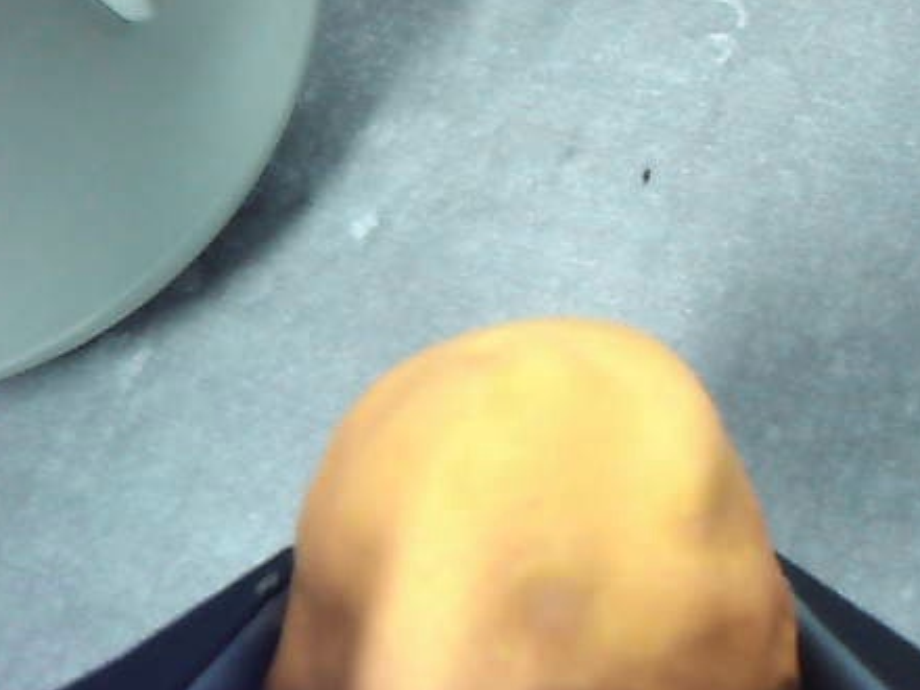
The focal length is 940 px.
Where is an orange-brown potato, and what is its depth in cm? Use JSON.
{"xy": [540, 607], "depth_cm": 8.5}
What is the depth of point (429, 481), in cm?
9.0
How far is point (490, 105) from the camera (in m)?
0.292
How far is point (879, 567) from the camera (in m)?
0.253
